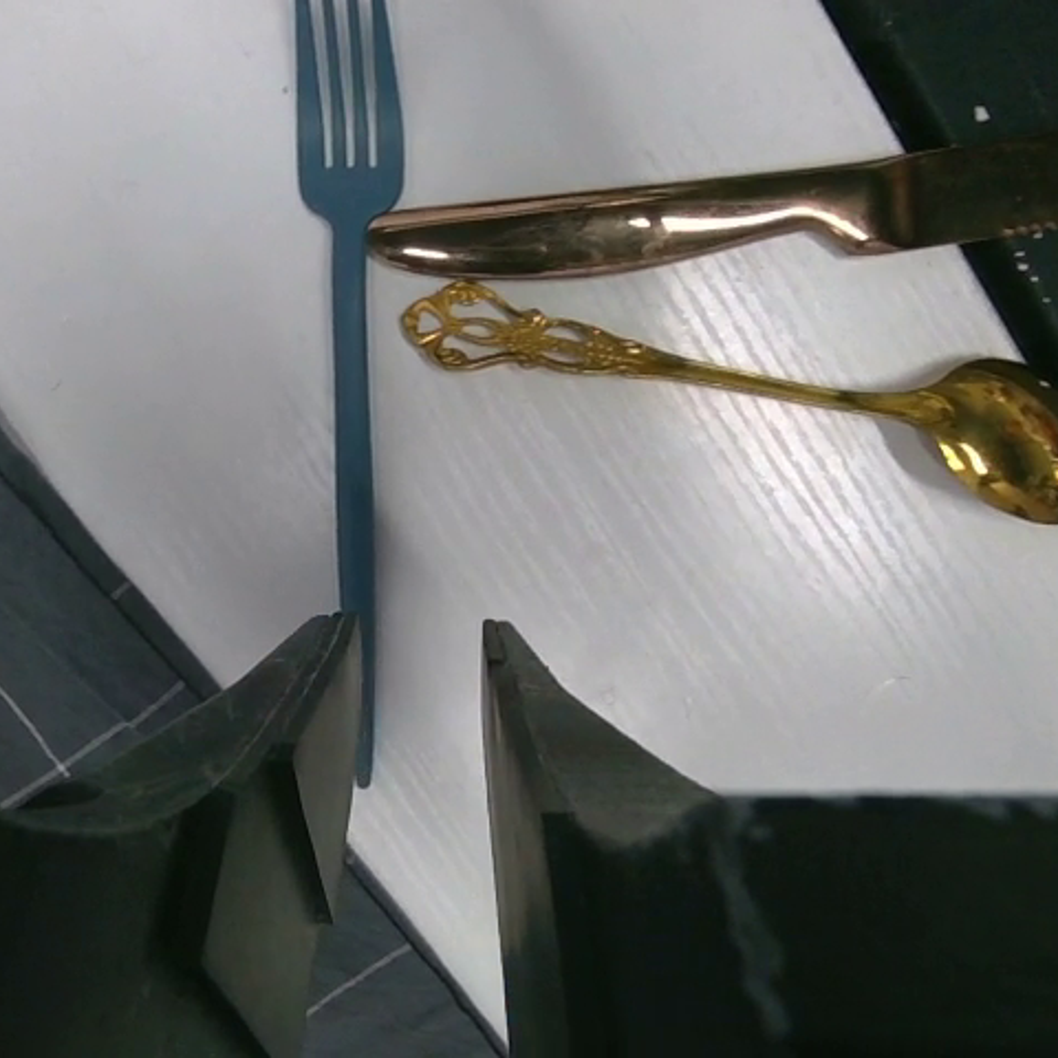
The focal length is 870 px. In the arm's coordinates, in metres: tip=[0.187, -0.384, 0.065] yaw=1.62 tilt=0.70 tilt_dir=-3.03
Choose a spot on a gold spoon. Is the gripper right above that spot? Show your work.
Gold spoon: at (1010, 435)
Spot straight below the gripper: (437, 564)
Gap right in the picture ≈ 0.126 m
Gap up in the picture ≈ 0.031 m
Picture right, in the arm's axes = (cos(yaw), sin(yaw)) = (cos(1.62), sin(1.62)) = (-0.049, 0.999)
Picture up, in the arm's axes = (-sin(yaw), cos(yaw)) = (-0.999, -0.049)
Move = gap right × picture right + gap up × picture up = 0.126 × (-0.049, 0.999) + 0.031 × (-0.999, -0.049) = (-0.037, 0.124) m
Target = tip + move = (0.187, -0.384) + (-0.037, 0.124) = (0.150, -0.260) m
Distance to move = √((-0.037)² + 0.124²) = 0.129 m
Lined up (within 0.02 m)? 0.129 ≥ 0.02, so no
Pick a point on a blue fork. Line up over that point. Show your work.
Blue fork: at (349, 133)
Spot straight below the gripper: (437, 564)
Gap right in the picture ≈ -0.019 m
Gap up in the picture ≈ 0.094 m
Picture right, in the arm's axes = (cos(yaw), sin(yaw)) = (cos(1.62), sin(1.62)) = (-0.049, 0.999)
Picture up, in the arm's axes = (-sin(yaw), cos(yaw)) = (-0.999, -0.049)
Move = gap right × picture right + gap up × picture up = -0.019 × (-0.049, 0.999) + 0.094 × (-0.999, -0.049) = (-0.093, -0.024) m
Target = tip + move = (0.187, -0.384) + (-0.093, -0.024) = (0.094, -0.408) m
Distance to move = √((-0.093)² + (-0.024)²) = 0.096 m
Lined up before moving (within 0.02 m)? 0.096 ≥ 0.02, so no
